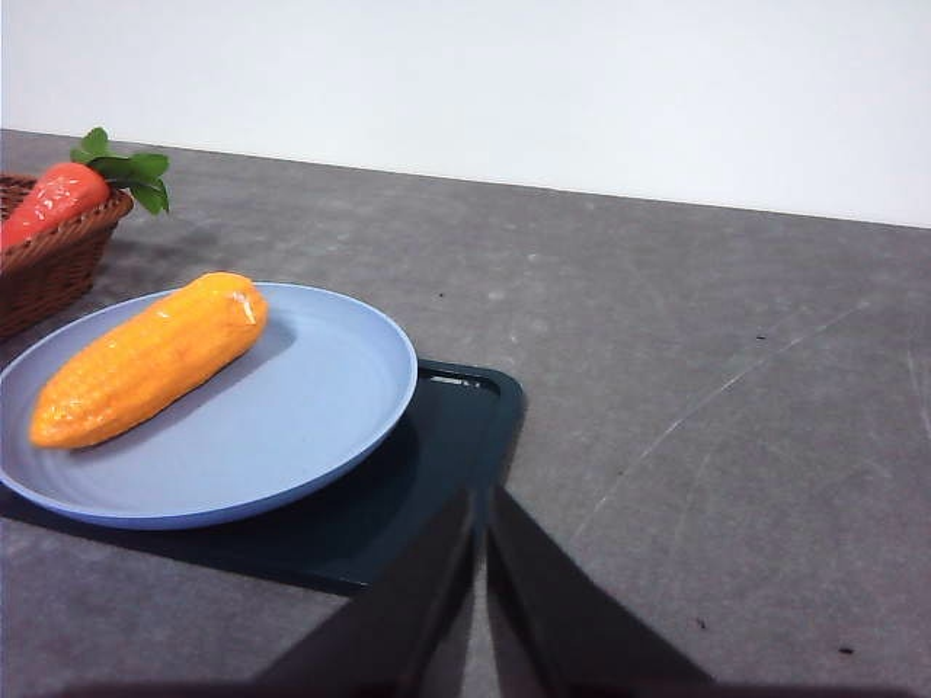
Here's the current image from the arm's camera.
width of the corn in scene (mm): 46
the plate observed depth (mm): 342
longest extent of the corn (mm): 131
